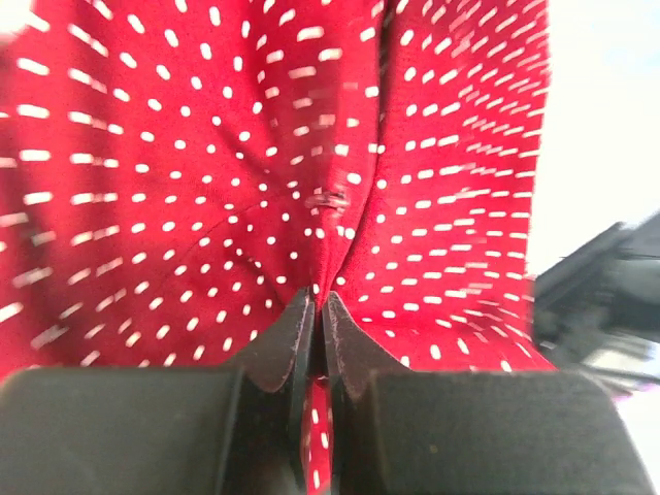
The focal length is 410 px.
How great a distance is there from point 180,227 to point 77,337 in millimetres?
61

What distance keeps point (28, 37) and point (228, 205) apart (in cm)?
9.2

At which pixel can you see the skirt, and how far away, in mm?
[206,155], 180 mm

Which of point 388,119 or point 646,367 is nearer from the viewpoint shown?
point 388,119

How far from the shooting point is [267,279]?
18.6cm

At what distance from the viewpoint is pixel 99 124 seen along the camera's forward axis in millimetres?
162

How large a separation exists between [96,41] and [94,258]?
84 mm

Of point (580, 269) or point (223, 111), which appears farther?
point (580, 269)

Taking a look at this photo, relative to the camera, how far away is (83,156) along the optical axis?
0.160 metres

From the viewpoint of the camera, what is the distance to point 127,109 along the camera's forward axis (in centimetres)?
16.6

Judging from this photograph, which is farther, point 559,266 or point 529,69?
point 559,266

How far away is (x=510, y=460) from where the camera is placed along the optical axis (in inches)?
1.17

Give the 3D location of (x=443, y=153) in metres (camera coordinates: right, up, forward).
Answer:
(0.060, 0.048, 0.198)

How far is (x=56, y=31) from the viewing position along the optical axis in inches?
5.65

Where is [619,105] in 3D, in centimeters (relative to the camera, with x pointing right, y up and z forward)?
(23.2, 11.3, 31.1)

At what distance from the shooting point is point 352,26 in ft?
0.555

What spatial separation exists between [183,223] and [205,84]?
0.203 ft

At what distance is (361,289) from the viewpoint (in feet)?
0.613
